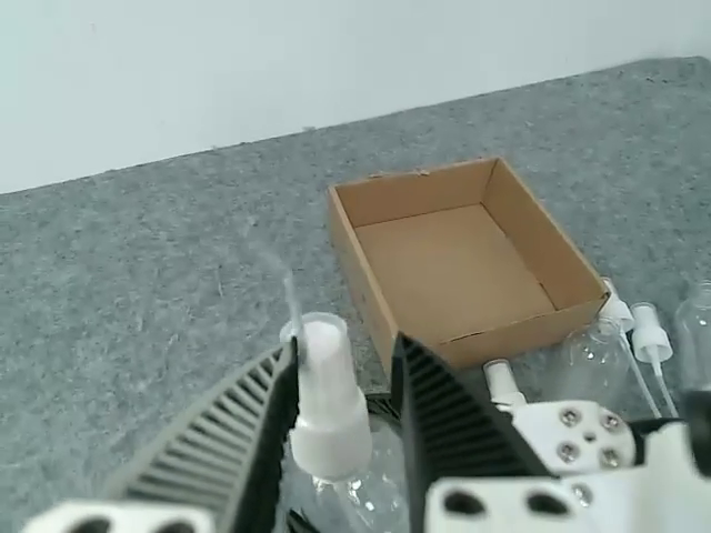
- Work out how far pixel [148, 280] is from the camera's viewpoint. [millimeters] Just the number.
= 361
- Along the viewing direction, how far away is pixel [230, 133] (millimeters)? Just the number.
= 466
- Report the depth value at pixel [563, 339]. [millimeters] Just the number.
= 337
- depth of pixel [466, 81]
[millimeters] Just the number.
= 517
